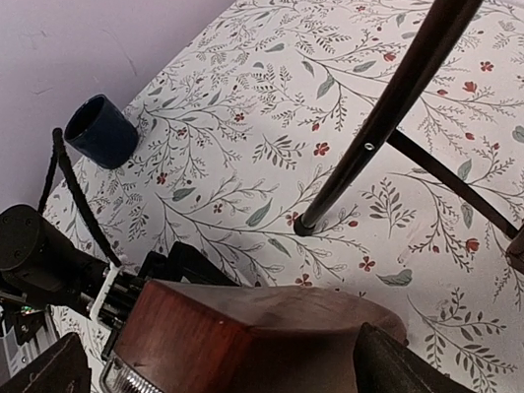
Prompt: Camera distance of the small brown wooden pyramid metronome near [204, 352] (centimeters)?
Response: ~6.9 cm.

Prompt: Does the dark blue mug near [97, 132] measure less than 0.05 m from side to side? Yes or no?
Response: No.

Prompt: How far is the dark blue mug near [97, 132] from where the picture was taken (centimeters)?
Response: ~44.6 cm.

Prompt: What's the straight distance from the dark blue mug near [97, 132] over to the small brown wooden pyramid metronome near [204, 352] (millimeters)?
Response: ~425 mm.

